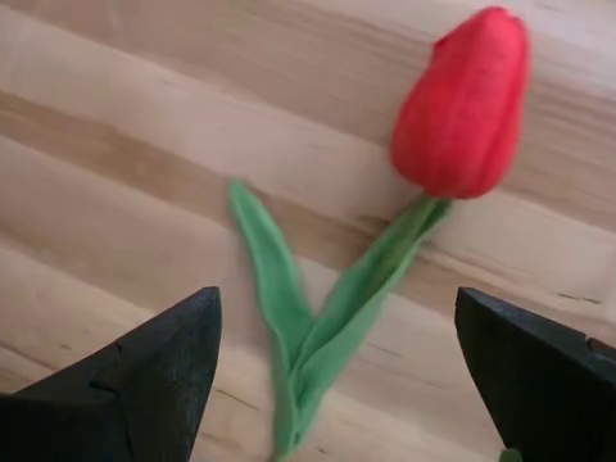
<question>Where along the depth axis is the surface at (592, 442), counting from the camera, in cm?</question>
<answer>6.3 centimeters</answer>
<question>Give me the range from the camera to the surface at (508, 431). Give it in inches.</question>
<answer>3.3 inches</answer>
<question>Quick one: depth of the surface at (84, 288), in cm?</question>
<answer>16.7 centimeters</answer>
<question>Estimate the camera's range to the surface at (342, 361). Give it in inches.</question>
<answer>5.9 inches</answer>
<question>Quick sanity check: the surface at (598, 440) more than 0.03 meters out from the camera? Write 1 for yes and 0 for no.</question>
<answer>1</answer>
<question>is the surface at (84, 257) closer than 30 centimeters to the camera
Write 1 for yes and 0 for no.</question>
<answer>1</answer>
